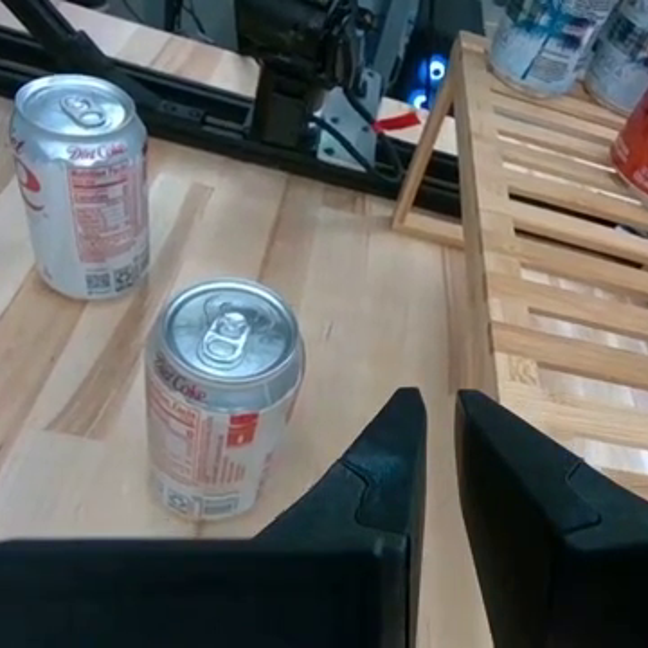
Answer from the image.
Before I go further, how long is the can located at 78,126? Answer in centimetres. Number only.
Answer:
12.6
Where along the depth axis is the can located at 78,126, counting from the camera? Answer in centimetres. Number only.
Answer:
28.8
